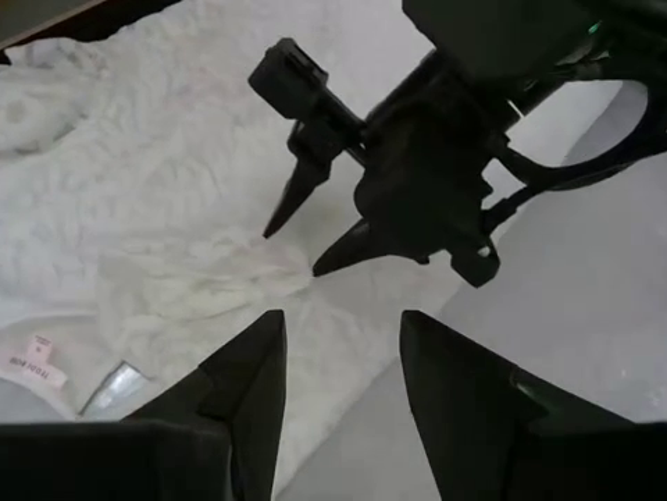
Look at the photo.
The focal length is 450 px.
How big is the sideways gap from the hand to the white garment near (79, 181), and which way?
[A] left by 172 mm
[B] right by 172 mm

A

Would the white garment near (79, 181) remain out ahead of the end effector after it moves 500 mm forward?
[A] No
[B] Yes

A

